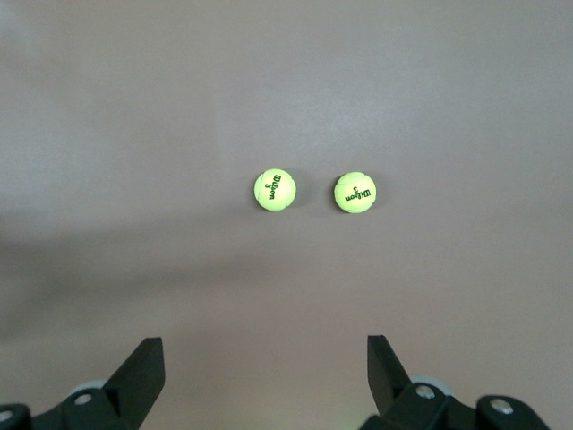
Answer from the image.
How far away from the viewer does the tennis ball seen at (275, 187) sit?
A) 32.5 centimeters
B) 54.6 centimeters
C) 91.8 centimeters
B
How far should the jaws open to grab the tennis ball seen at (275, 187)?
A) 3.3 centimeters
B) 6.6 centimeters
B
